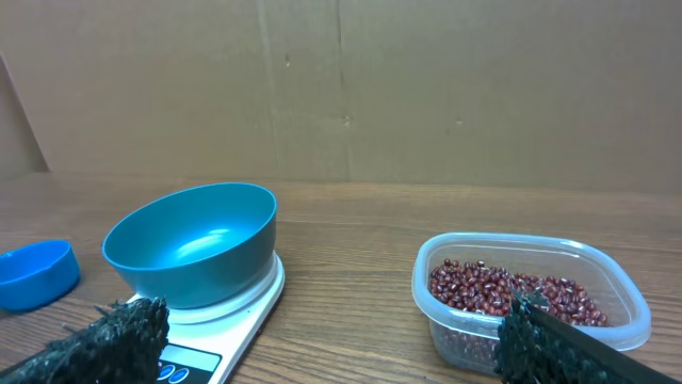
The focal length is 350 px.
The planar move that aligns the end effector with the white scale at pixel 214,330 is five inches left and seven inches down.
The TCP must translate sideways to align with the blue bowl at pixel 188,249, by seven inches left.
